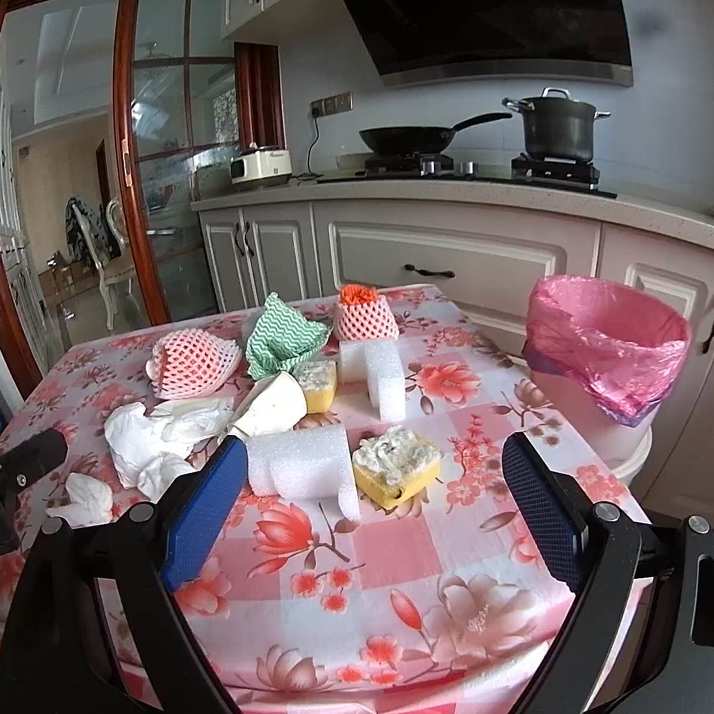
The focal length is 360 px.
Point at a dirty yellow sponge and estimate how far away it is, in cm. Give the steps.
Pixel: (397, 467)
Edge pixels: (374, 438), (418, 492)
Apparent size = √((418 - 374)² + (492 - 438)²) = 70 px
Real size ≈ 5.7 cm
Depth = focal length × real size / apparent size = 360 × 5.7 / 70 = 29.3 cm
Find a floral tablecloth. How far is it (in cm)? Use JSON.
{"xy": [409, 548], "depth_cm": 23.1}
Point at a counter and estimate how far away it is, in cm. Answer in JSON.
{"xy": [461, 197], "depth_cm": 65.3}
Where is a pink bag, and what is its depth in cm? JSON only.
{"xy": [604, 340], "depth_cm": 32.6}
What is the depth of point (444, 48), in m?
0.86
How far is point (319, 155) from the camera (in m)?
1.55
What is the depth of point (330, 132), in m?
1.45
